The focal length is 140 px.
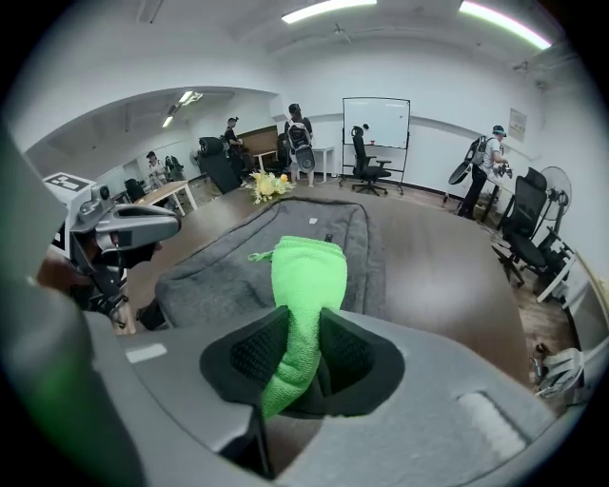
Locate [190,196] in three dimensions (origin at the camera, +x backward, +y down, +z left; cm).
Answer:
(-170.7, -59.8, 167.3)

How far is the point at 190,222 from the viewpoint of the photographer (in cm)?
51.1

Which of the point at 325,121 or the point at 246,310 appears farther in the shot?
the point at 325,121

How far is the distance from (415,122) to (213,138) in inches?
124.73

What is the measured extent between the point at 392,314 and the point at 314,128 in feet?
12.323

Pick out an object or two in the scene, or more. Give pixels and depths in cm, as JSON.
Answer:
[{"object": "cloth", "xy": [304, 277], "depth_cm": 11.0}, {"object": "backpack", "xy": [224, 271], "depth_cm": 22.3}]

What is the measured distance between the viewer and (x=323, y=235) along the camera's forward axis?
30.1cm

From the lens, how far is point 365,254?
0.739 ft

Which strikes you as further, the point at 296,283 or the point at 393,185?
the point at 393,185

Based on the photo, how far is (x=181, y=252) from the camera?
1.162 feet

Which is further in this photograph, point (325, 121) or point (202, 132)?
point (202, 132)

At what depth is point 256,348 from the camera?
0.067 meters

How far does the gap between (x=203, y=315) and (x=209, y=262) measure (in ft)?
0.336

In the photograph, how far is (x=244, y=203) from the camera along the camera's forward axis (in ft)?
1.980

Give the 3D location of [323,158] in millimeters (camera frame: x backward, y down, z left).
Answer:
(-3253, -1953, -415)

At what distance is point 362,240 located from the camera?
259 millimetres

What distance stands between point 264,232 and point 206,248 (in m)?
0.135

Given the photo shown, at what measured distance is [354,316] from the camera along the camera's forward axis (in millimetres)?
83
